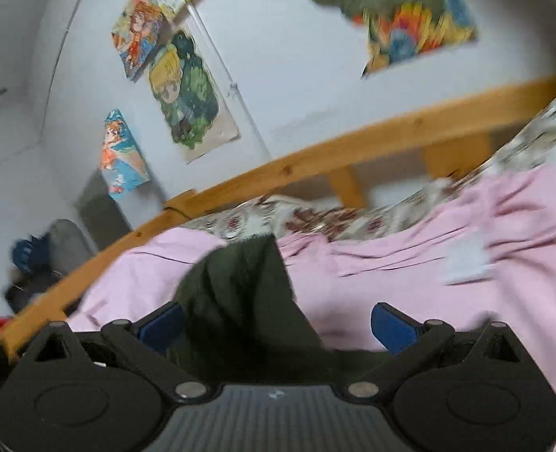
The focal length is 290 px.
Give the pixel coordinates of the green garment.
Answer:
(243, 287)

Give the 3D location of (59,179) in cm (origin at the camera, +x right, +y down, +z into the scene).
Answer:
(-176.0, -38.7, 184.0)

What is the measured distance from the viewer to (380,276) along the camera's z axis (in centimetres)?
35.3

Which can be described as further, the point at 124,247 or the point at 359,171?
the point at 124,247

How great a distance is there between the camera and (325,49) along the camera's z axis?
1.626 feet

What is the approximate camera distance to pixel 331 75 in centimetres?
52.0

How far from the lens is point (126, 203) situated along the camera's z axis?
130.9 cm

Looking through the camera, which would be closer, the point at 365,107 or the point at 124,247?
the point at 365,107

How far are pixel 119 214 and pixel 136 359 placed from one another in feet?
5.308

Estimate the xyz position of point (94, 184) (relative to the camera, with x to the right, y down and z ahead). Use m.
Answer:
(-1.079, -0.251, 1.454)

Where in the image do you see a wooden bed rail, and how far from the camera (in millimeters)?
[314, 156], 557 millimeters

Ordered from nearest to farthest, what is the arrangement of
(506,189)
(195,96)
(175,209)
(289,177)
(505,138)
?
(506,189) → (505,138) → (289,177) → (195,96) → (175,209)

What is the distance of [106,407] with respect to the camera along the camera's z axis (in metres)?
0.041

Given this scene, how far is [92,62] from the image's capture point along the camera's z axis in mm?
921

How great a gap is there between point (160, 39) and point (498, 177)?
2.905 feet

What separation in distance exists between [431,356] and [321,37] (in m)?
0.588

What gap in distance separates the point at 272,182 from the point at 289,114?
0.158 metres

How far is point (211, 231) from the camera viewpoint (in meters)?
0.665

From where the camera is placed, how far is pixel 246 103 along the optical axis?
0.664 metres
